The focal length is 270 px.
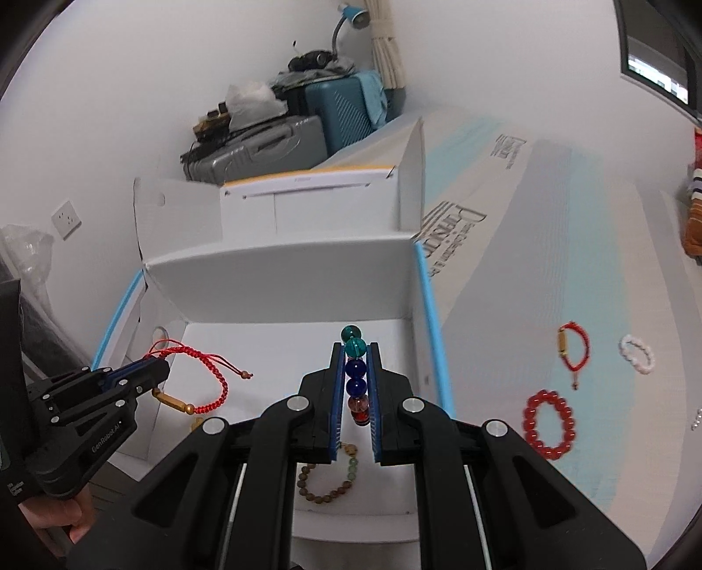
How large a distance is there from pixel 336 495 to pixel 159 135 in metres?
1.000

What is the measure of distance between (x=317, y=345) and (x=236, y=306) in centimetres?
11.5

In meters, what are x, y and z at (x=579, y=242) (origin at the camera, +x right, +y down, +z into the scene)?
(0.443, -0.087, 0.405)

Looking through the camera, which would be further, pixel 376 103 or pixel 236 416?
pixel 376 103

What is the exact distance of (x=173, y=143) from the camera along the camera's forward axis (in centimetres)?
64.5

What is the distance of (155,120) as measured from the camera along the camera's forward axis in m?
0.554

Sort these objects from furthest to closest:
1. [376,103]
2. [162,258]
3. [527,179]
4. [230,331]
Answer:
[376,103] → [527,179] → [230,331] → [162,258]

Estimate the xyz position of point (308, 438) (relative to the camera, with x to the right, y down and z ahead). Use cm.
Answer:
(-1.4, 4.3, 6.6)

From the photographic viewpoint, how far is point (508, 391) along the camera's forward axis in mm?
242

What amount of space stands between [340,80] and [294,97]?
7.20 inches

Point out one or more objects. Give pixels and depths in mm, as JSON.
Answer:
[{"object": "gold tube", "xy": [562, 341], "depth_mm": 268}, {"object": "mattress", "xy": [549, 246], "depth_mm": 405}]

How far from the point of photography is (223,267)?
27.2 cm

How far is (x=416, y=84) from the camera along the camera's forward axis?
37.67 inches

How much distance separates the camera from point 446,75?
849mm

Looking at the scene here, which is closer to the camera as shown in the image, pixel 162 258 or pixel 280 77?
pixel 162 258

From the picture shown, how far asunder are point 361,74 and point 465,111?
46.7 cm

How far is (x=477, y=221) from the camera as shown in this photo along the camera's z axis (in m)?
0.476

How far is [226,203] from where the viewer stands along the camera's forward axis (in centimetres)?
47.0
